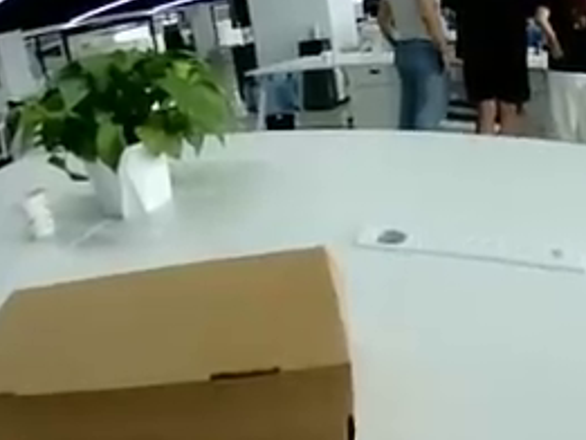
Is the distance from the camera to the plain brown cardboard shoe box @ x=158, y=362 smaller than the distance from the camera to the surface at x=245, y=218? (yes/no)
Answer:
Yes
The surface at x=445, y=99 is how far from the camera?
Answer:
Approx. 288.6 centimetres
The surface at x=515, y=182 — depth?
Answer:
Approx. 74.1 centimetres
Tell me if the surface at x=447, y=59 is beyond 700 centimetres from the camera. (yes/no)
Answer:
No
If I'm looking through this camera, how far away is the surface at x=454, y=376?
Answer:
Approx. 35.3 centimetres
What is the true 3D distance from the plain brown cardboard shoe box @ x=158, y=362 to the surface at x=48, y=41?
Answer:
Approx. 683.5 centimetres
